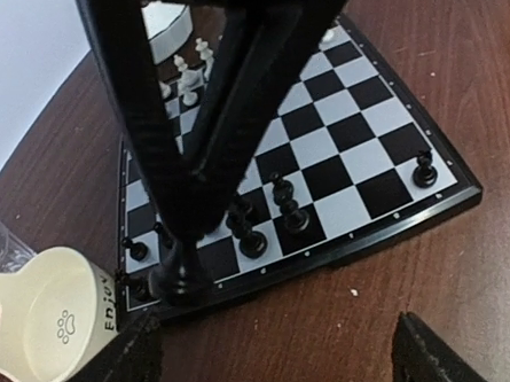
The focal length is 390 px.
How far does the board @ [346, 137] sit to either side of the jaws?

Right: 5.3 cm

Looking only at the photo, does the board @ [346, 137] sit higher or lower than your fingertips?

Higher

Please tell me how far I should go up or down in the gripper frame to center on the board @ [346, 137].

Down: 3.8 cm

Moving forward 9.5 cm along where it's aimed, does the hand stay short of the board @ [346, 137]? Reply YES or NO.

YES

